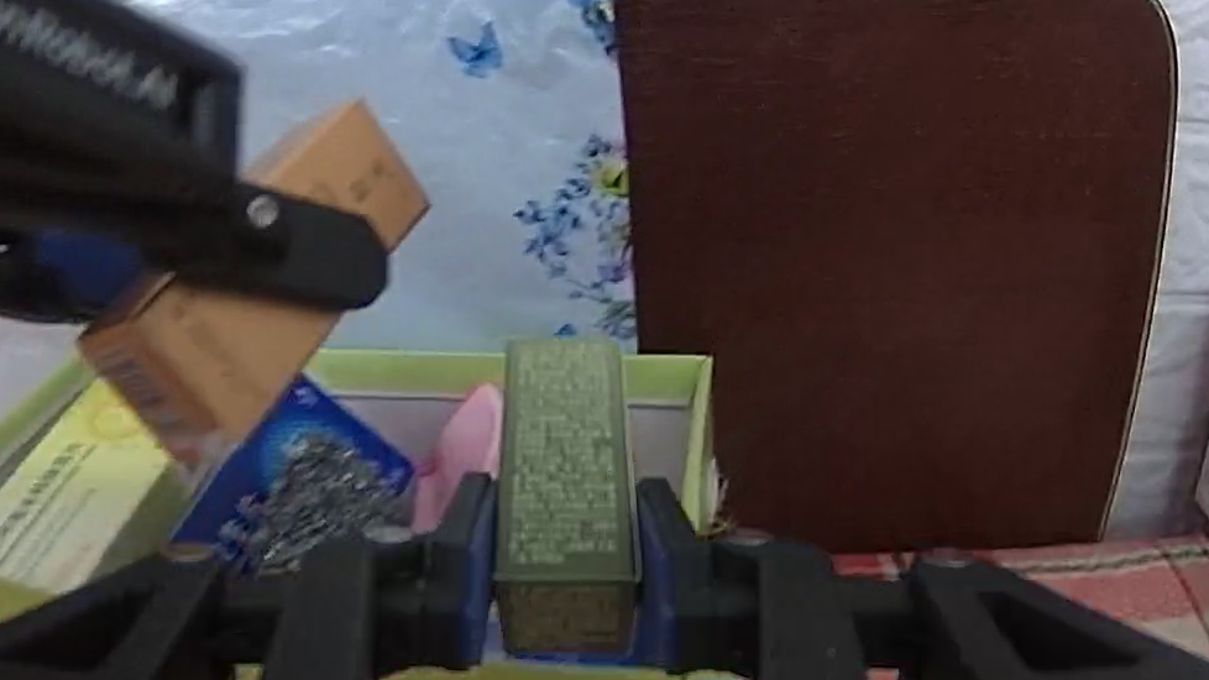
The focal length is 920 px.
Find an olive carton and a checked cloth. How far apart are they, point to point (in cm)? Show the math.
Olive carton: at (568, 475), depth ≈ 13.5 cm
Checked cloth: at (1115, 586), depth ≈ 30.3 cm
Difference across the image ≈ 24.1 cm
Depth difference = 30.3 - 13.5 = 16.8 cm
Straight-line distance = √(difference across the image² + depth difference²) = √(24.1² + 16.8²) = 29.4 cm
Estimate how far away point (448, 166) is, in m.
0.339
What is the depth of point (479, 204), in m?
0.342
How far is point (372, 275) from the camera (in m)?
0.169
